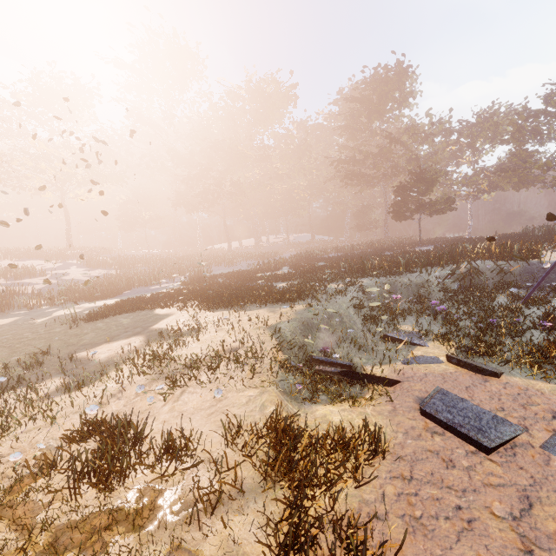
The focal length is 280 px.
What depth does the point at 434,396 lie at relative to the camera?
5941 millimetres

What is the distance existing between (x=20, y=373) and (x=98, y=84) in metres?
51.8

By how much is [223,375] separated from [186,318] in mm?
6132

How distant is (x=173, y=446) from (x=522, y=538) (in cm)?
480

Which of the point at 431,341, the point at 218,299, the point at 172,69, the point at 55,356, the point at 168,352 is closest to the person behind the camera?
the point at 168,352

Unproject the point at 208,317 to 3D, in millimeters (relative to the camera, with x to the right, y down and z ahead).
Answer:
(-3025, 1710, 12023)

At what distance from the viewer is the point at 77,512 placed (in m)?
3.84

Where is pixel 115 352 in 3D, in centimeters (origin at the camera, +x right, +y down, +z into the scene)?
(-592, 272, 1016)

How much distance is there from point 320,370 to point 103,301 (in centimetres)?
1944

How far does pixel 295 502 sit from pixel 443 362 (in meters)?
5.71

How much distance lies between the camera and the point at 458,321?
10227 millimetres

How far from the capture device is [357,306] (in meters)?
11.9

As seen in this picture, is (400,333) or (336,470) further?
(400,333)

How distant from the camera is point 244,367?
23.9 ft

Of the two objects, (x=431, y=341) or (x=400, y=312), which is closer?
(x=431, y=341)

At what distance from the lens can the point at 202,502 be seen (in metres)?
3.53

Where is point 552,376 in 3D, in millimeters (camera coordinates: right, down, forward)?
(5746, 2067, 5828)

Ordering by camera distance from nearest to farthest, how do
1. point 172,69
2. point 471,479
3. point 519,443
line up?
point 471,479 < point 519,443 < point 172,69

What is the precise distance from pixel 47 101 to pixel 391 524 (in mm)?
55406

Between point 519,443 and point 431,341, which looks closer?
point 519,443

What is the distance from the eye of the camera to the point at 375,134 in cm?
4622

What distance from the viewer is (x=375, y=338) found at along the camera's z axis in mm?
9719

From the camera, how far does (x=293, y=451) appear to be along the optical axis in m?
4.48
